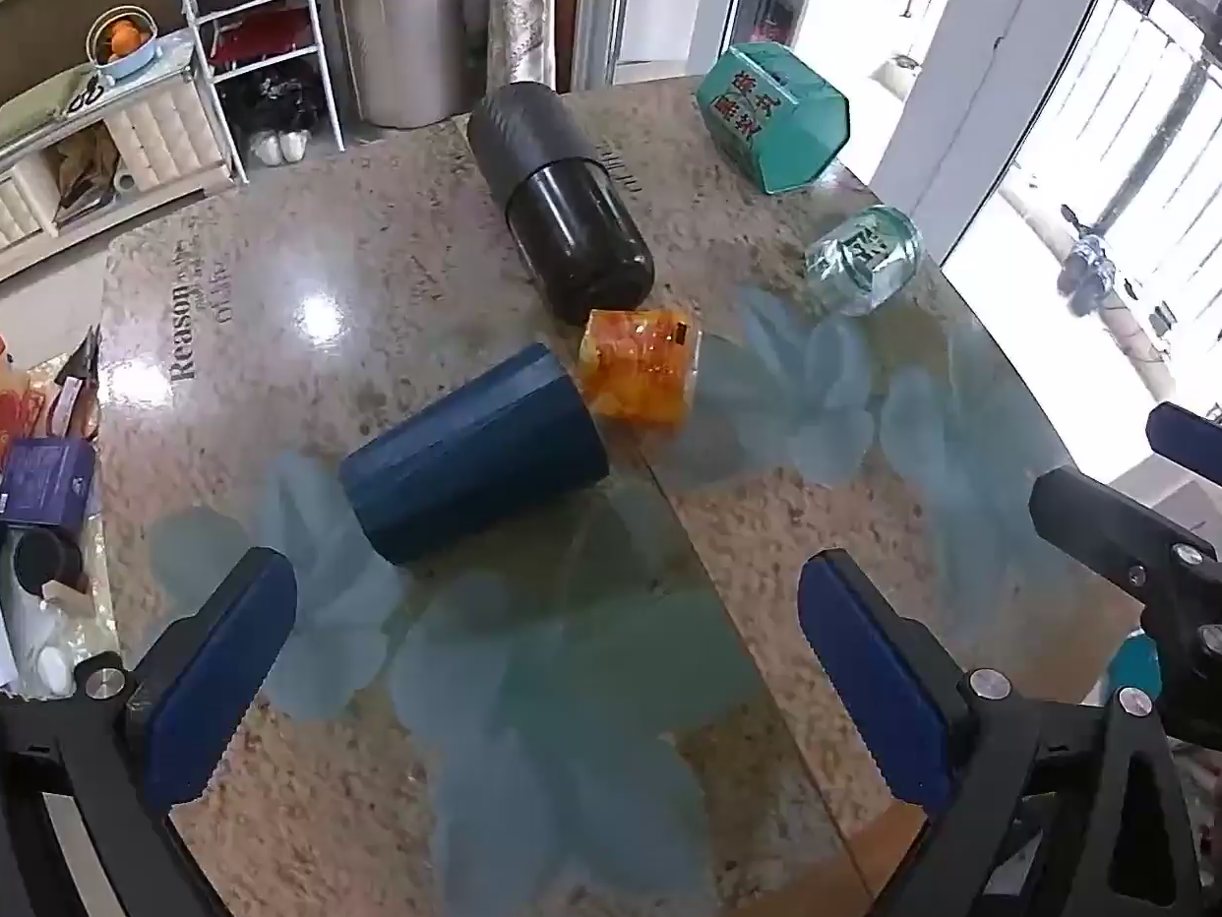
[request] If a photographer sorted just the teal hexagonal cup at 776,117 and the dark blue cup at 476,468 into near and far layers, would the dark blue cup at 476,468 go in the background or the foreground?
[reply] the foreground
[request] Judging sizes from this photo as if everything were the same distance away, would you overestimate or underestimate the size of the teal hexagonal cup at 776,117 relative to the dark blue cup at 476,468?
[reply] underestimate
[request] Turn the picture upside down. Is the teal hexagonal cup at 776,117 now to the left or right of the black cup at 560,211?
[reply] left
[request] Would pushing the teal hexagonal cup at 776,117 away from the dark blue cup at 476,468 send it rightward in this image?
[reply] yes
